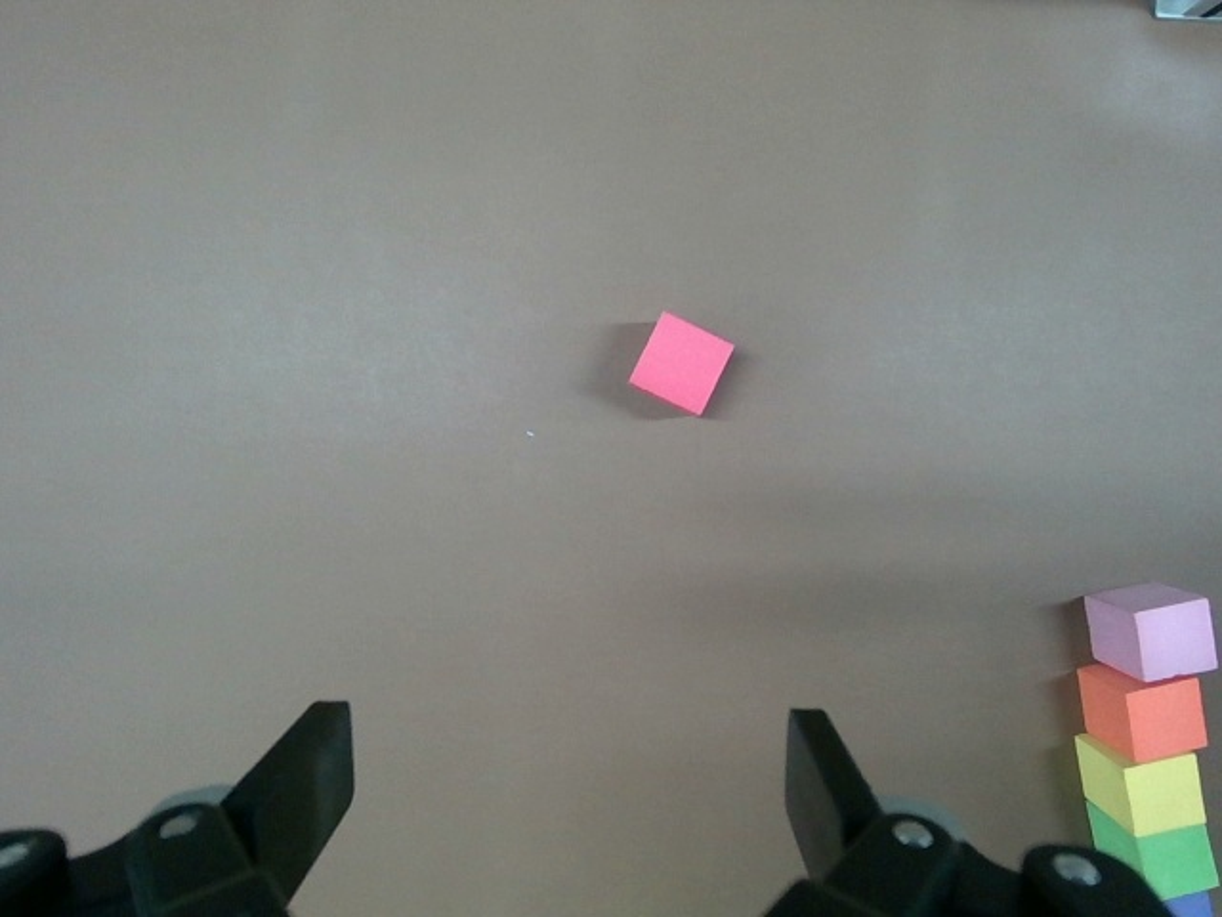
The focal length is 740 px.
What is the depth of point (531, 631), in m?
0.633
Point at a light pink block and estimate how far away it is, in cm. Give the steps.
Position in the image: (680, 363)
Opposite edges: (645, 345), (717, 381)
Apparent size = √((717 − 645)² + (381 − 345)²) = 80 px
True size ≈ 6.1 cm
Depth = focal length × true size / apparent size = 740 × 6.1 / 80 = 56.4 cm
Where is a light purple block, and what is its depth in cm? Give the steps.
Position in the image: (1152, 629)
Opposite edges: (1143, 586), (1159, 678)
Apparent size = √((1159 − 1143)² + (678 − 586)²) = 93 px
True size ≈ 7.9 cm
Depth = focal length × true size / apparent size = 740 × 7.9 / 93 = 62.9 cm
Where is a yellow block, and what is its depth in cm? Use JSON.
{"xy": [1152, 797], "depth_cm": 61.0}
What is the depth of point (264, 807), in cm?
11.5
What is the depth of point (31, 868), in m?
0.094
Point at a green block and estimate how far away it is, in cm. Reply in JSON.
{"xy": [1173, 860], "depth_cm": 61.5}
